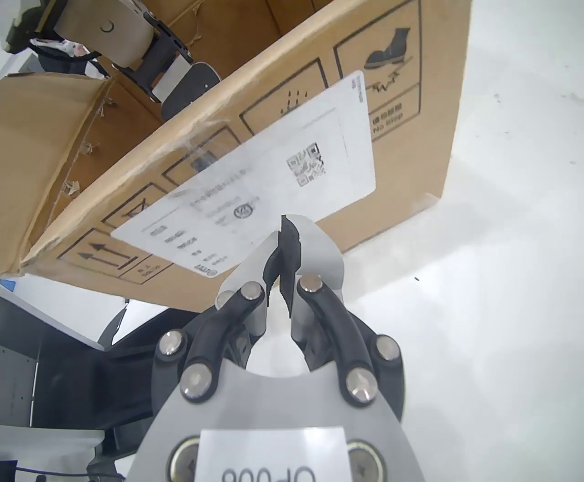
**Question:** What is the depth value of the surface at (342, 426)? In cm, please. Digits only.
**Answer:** 5.1

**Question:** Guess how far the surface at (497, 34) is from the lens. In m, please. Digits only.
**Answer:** 0.217

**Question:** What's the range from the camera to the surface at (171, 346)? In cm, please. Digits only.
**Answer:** 6.7

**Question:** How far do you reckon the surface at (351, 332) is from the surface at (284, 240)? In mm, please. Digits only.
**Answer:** 53

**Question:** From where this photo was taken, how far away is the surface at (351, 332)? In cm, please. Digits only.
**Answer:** 6.9

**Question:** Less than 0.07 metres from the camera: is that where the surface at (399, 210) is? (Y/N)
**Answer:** N

